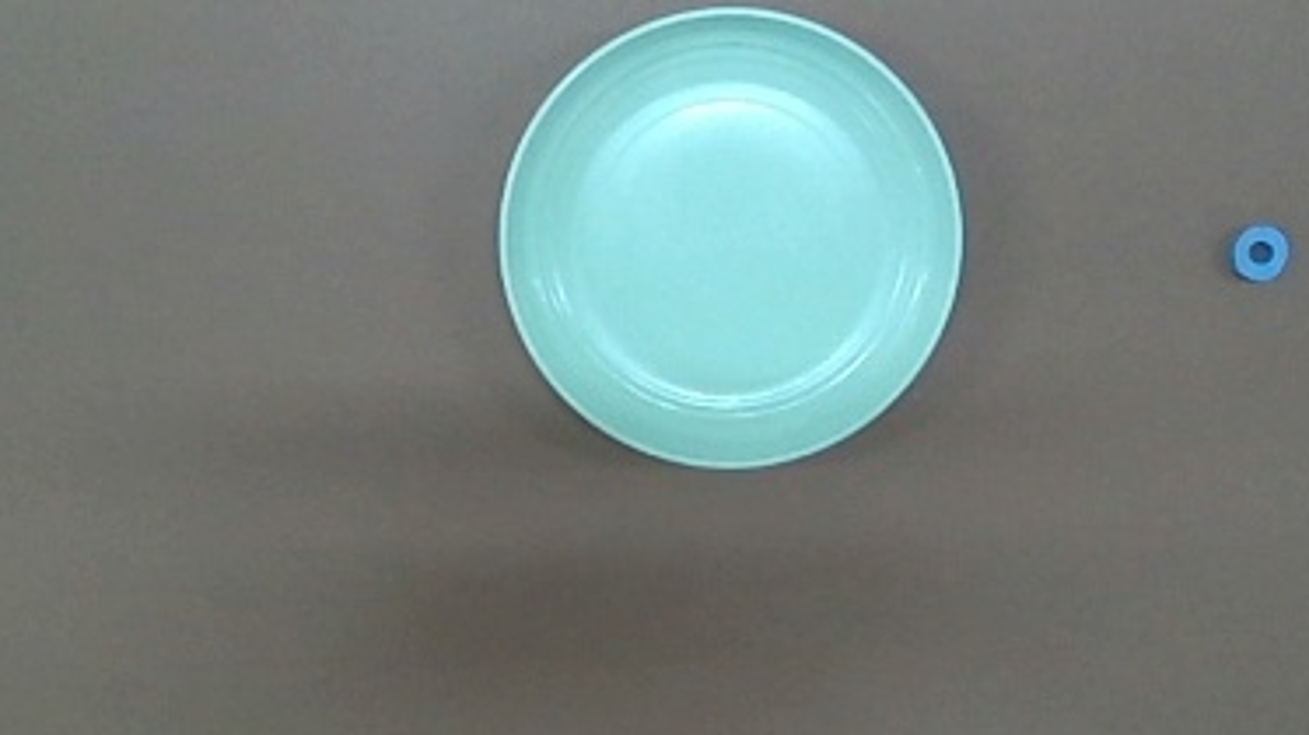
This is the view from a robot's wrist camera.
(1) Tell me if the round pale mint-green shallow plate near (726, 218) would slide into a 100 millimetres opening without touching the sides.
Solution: No
